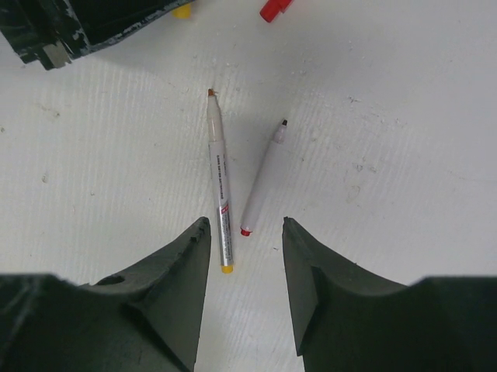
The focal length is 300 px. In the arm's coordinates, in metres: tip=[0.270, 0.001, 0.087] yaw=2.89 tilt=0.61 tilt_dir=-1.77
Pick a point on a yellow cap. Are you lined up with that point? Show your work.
Yellow cap: at (183, 12)
Spot straight below the gripper: (251, 187)
Gap right in the image ≈ -0.041 m
Gap up in the image ≈ 0.110 m
Image right, in the arm's axes = (cos(yaw), sin(yaw)) = (cos(2.89), sin(2.89)) = (-0.969, 0.249)
Image up, in the arm's axes = (-sin(yaw), cos(yaw)) = (-0.249, -0.969)
Move = gap right × image right + gap up × image up = -0.041 × (-0.969, 0.249) + 0.110 × (-0.249, -0.969) = (0.012, -0.117) m
New position = tip + move = (0.270, 0.001) + (0.012, -0.117) = (0.282, -0.116) m
Length of the move = √(0.012² + (-0.117)²) = 0.118 m
Lined up (within 0.02 m)? 0.118 ≥ 0.02, so no
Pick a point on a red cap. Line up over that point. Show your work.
Red cap: at (268, 15)
Spot straight below the gripper: (251, 187)
Gap right in the image ≈ 0.009 m
Gap up in the image ≈ 0.109 m
Image right, in the arm's axes = (cos(yaw), sin(yaw)) = (cos(2.89), sin(2.89)) = (-0.969, 0.249)
Image up, in the arm's axes = (-sin(yaw), cos(yaw)) = (-0.249, -0.969)
Move = gap right × image right + gap up × image up = 0.009 × (-0.969, 0.249) + 0.109 × (-0.249, -0.969) = (-0.036, -0.103) m
New position = tip + move = (0.270, 0.001) + (-0.036, -0.103) = (0.234, -0.102) m
Length of the move = √((-0.036)² + (-0.103)²) = 0.109 m
Lined up before the move (within 0.02 m)? 0.109 ≥ 0.02, so no
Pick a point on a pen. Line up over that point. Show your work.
Pen: at (216, 136)
Spot straight below the gripper: (251, 187)
Gap right in the image ≈ -0.024 m
Gap up in the image ≈ 0.036 m
Image right, in the arm's axes = (cos(yaw), sin(yaw)) = (cos(2.89), sin(2.89)) = (-0.969, 0.249)
Image up, in the arm's axes = (-sin(yaw), cos(yaw)) = (-0.249, -0.969)
Move = gap right × image right + gap up × image up = -0.024 × (-0.969, 0.249) + 0.036 × (-0.249, -0.969) = (0.014, -0.041) m
New position = tip + move = (0.270, 0.001) + (0.014, -0.041) = (0.284, -0.040) m
Length of the move = √(0.014² + (-0.041)²) = 0.043 m
Lined up before the move (within 0.02 m)? 0.043 ≥ 0.02, so no
